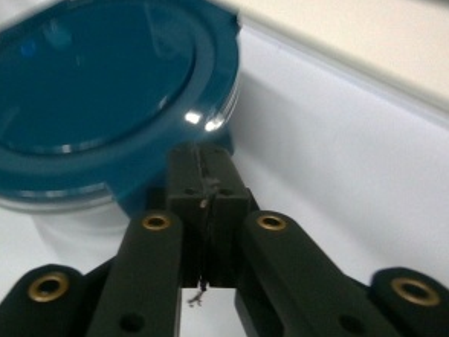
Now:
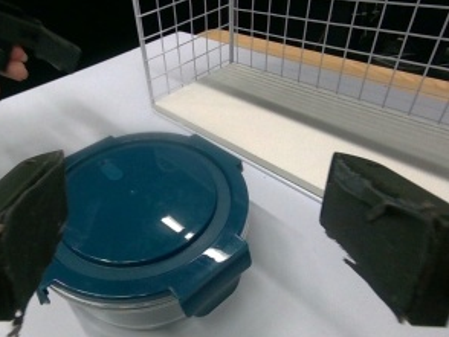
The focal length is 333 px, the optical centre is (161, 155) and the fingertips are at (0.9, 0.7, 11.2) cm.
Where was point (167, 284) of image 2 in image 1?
[103, 178]
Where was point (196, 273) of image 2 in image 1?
[143, 163]
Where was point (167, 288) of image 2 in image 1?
[102, 185]
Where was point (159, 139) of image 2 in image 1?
out of view
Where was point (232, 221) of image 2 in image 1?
[210, 94]
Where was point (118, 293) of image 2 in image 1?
[43, 190]
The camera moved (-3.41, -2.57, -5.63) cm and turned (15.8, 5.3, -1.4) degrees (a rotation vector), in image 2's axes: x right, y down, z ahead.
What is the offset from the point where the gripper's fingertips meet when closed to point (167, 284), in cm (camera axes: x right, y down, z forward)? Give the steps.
Match in image 1: (103, 178)
Lens distortion: small
Without the rotation = (103, 178) rotated by (-15.8, -5.3, 1.4) degrees = (64, 274)
Disparity in x = 64 − 167 = -103 px
Pixels from centre = 64 − 161 = -97 px
Depth = (focal length × move right − pixels from centre × move ahead) / disparity = (333 × (-3.41) − (-97) × (-5.63)) / (-103) = (-1135.53 − 546.11) / (-103) = -1681.64 / (-103) = 16.3 cm
Right of the camera = (x − centre x) × depth / focal length = (167 − 161) × 16.3 / 333 = 0.3 cm
Down from the camera = (y − centre y) × depth / focal length = (284 − 155) × 16.3 / 333 = 6.3 cm
Offset = (right, down, depth) − fingertips = (0.3, 6.3, 16.3) − (0.9, 0.7, 11.2) = (-0.6, 5.6, 5.1) cm
Between the fingers? no
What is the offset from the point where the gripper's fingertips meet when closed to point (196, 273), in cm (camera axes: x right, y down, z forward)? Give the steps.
Match in image 1: (143, 163)
Lens distortion: small
Without the rotation = (143, 163) rotated by (-15.8, -5.3, 1.4) degrees = (109, 258)
Disparity in x = 109 − 196 = -87 px
Pixels from centre = 109 − 161 = -52 px
Depth = (focal length × move right − pixels from centre × move ahead) / disparity = (333 × (-3.41) − (-52) × (-5.63)) / (-87) = (-1135.53 − 292.76) / (-87) = -1428.29 / (-87) = 16.4 cm
Right of the camera = (x − centre x) × depth / focal length = (196 − 161) × 16.4 / 333 = 1.7 cm
Down from the camera = (y − centre y) × depth / focal length = (273 − 155) × 16.4 / 333 = 5.8 cm
Offset = (right, down, depth) − fingertips = (1.7, 5.8, 16.4) − (0.9, 0.7, 11.2) = (0.8, 5.1, 5.2) cm
Between the fingers? no
